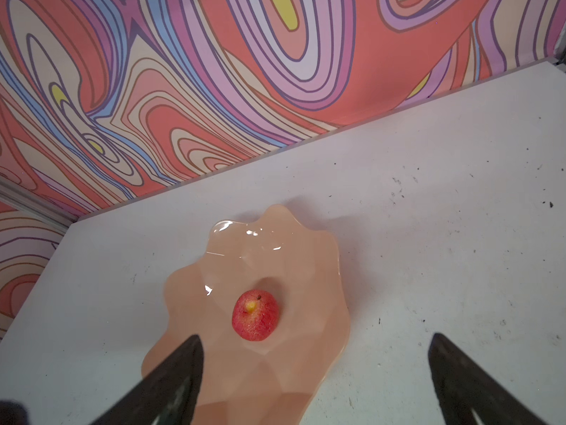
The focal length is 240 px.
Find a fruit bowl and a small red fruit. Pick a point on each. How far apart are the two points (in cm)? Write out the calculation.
Fruit bowl: pixel (263, 378), depth ≈ 27.8 cm
Small red fruit: pixel (256, 310), depth ≈ 28.7 cm
Gap in the image plane ≈ 7.1 cm
Depth gap = 28.7 - 27.8 = 0.9 cm
Total distance = sqrt(gap in the image plane^2 + depth gap^2) = sqrt(7.1^2 + 0.9^2) = 7.2 cm
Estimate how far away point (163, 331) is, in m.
0.370
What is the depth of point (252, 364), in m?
0.293
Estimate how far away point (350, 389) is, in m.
0.254
